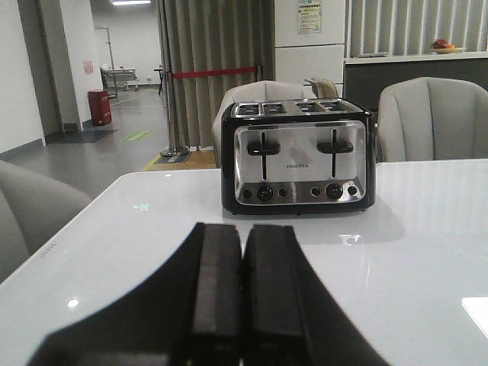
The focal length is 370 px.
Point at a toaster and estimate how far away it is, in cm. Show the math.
Position in the image: (299, 156)
Endpoints: (221, 158), (374, 154)
Size in pixels = sqrt((374 - 221)^2 + (158 - 154)^2) = 153 px
True size ≈ 25.2 cm
Depth = focal length * true size / size in pixels = 370 * 25.2 / 153 = 60.9 cm
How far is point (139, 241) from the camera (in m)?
0.59
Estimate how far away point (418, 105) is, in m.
1.39
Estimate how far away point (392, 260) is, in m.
0.50
